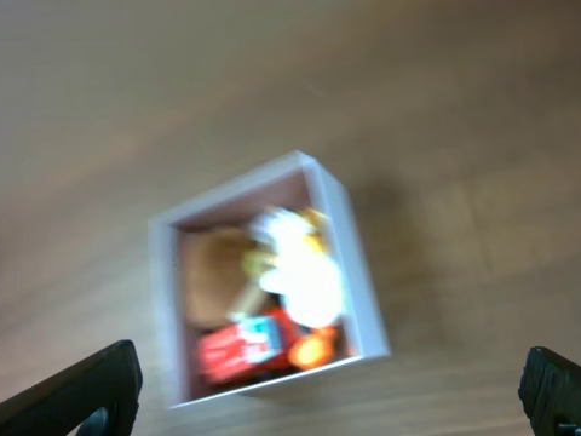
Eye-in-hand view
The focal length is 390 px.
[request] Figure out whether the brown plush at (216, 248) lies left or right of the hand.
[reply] left
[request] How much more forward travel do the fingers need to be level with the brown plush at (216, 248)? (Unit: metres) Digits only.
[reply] 0.281
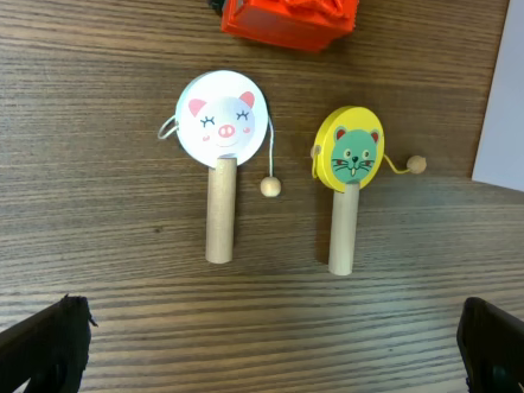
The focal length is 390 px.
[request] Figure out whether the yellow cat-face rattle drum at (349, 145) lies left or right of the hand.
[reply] right
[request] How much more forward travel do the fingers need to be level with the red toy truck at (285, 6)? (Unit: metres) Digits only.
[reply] 0.093
